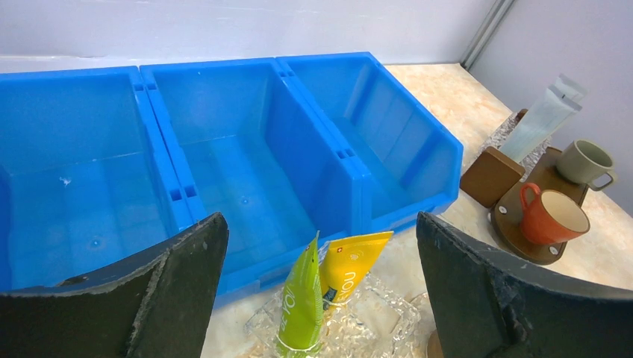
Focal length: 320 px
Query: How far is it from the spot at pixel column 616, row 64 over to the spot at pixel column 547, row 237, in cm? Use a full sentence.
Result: A straight line from the spot at pixel column 616, row 64 to the spot at pixel column 547, row 237 would be 44.6 cm long.
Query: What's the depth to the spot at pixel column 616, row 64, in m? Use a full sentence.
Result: From the viewpoint of this photo, the spot at pixel column 616, row 64 is 0.599 m away.
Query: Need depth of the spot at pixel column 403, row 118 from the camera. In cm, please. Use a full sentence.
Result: From where the picture was taken, the spot at pixel column 403, row 118 is about 42.9 cm away.
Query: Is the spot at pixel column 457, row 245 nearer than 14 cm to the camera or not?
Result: Yep
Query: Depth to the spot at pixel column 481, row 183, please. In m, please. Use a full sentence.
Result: Seen from the camera, the spot at pixel column 481, row 183 lies at a depth of 0.469 m.
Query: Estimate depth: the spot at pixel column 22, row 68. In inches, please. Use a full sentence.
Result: The spot at pixel column 22, row 68 lies at roughly 17.3 in from the camera.
